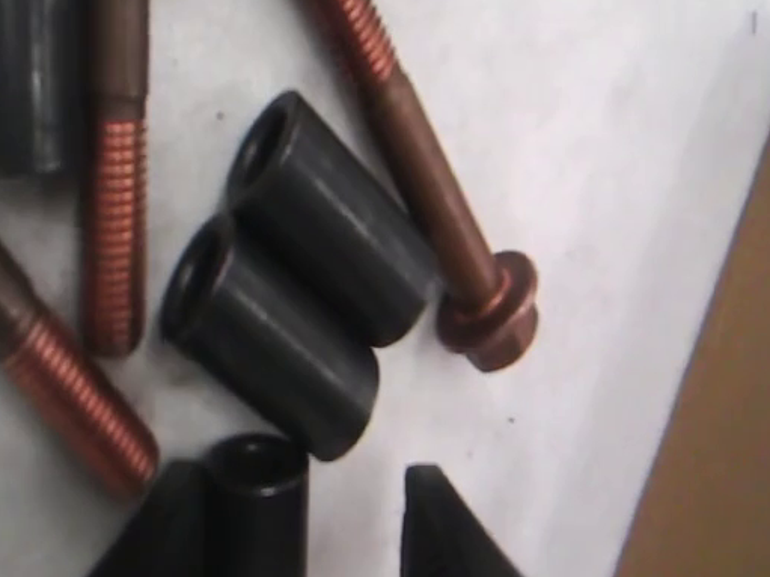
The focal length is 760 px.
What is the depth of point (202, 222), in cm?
11.4
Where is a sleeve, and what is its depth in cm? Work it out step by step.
Position in the image: (256, 565)
Opposite edges: (203, 559), (304, 560)
Apparent span = √((304 - 203)² + (560 - 559)²) = 101 px
Physical span ≈ 1.5 cm
Distance = focal length · physical span / apparent span = 760 · 1.5 / 101 = 11.3 cm
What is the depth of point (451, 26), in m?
0.127
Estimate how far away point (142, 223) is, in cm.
10.4
